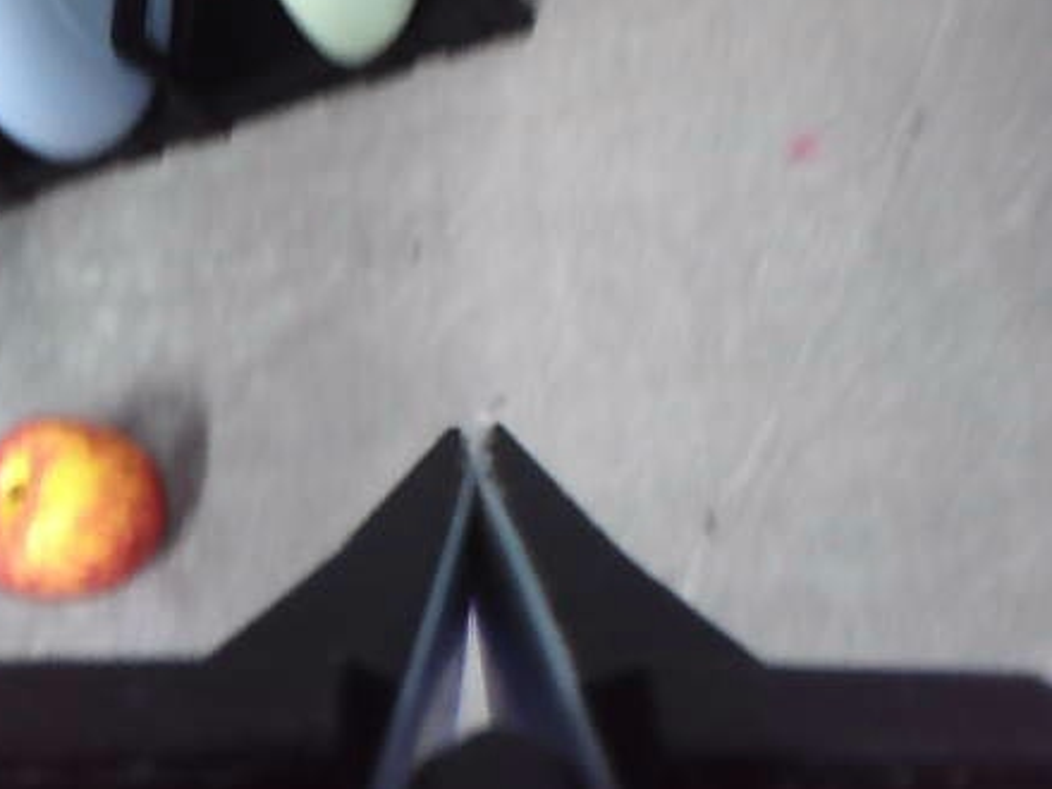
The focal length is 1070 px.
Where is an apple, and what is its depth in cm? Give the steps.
Pixel: (65, 512)
Endpoints: (64, 419), (64, 596)
Size in pixels = 596 - 419 = 177 px
Actual size ≈ 6.9 cm
Depth = focal length * actual size / size in pixels = 1070 * 6.9 / 177 = 41.7 cm
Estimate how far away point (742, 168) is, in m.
0.379
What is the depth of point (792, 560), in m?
0.331
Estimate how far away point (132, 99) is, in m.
0.486
